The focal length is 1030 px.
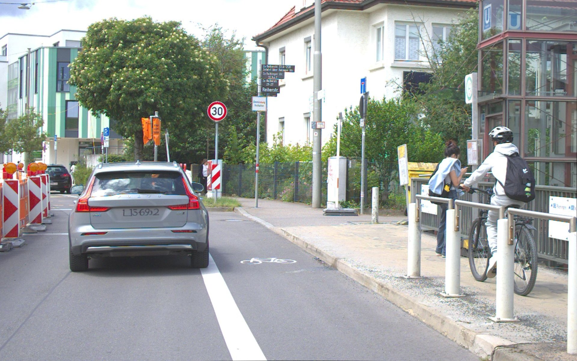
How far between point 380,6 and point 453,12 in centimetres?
274

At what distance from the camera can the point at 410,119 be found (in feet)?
91.1

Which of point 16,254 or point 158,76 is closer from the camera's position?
point 16,254

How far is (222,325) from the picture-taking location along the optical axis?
9.25 m

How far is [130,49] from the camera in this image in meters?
40.2

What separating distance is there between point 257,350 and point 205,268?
5550mm

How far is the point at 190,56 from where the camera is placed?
134ft

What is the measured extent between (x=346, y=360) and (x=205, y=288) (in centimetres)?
427

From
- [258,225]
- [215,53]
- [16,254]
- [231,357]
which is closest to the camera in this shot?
[231,357]

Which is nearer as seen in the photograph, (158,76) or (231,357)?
(231,357)

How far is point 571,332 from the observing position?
807 centimetres

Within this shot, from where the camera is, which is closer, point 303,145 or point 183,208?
point 183,208

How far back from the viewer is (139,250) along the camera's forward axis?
1264 cm

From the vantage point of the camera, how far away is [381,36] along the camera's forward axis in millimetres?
39446

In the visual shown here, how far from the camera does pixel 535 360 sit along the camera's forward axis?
7014mm

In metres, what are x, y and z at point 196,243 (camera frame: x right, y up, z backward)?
(-1.13, -0.83, -12.89)

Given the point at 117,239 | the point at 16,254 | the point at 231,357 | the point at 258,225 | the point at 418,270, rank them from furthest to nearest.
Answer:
the point at 258,225 → the point at 16,254 → the point at 117,239 → the point at 418,270 → the point at 231,357

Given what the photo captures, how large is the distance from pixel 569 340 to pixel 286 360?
2.11 m

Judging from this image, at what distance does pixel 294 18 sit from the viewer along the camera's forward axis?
1824 inches

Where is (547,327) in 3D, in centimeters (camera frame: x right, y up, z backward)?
(211, -121, -831)

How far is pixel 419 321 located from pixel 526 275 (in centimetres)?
148

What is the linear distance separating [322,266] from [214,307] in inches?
151

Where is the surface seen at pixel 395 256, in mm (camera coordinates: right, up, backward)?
(1482, -1069, -13979)
